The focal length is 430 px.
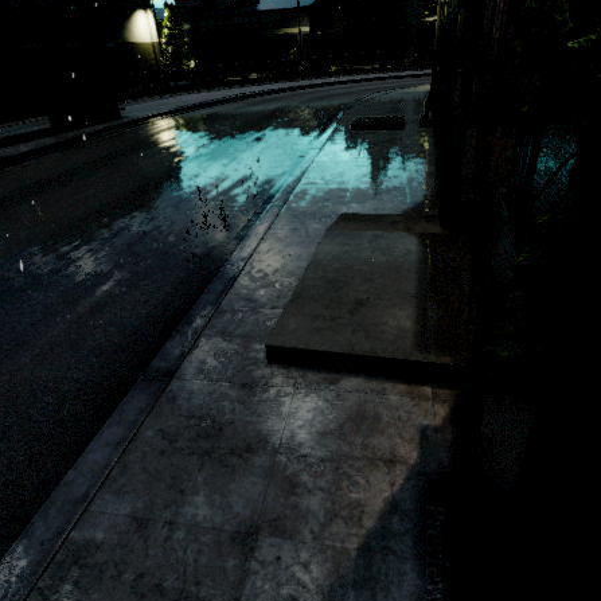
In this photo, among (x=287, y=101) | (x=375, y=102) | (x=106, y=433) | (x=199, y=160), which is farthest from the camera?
(x=287, y=101)

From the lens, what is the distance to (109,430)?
12.2ft

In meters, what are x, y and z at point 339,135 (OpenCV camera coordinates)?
(1.42, -6.05, 15.65)

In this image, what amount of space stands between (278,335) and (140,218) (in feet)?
21.3

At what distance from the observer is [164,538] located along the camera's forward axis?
2.88m

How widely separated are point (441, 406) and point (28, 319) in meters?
5.56

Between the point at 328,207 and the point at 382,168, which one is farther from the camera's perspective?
the point at 382,168

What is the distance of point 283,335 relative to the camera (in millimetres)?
4440

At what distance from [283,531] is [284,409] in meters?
1.13

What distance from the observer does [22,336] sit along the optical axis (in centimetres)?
564

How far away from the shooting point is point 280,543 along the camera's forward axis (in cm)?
281

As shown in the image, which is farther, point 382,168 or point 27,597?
point 382,168

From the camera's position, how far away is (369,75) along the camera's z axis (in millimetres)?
44717

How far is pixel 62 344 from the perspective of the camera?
17.8 ft

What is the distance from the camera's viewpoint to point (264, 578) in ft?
8.62

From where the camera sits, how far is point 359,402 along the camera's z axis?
386 cm

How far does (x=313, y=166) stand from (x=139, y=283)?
6.69 meters

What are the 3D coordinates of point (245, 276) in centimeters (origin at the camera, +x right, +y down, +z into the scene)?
(-79, -35, 618)

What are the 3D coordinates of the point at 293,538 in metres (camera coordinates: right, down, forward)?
(-0.04, 1.56, 2.83)

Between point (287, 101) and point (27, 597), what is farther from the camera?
point (287, 101)

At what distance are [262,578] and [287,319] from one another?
8.37ft

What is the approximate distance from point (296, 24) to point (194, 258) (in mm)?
61064

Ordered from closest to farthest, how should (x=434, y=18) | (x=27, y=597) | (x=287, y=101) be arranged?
(x=27, y=597) → (x=287, y=101) → (x=434, y=18)
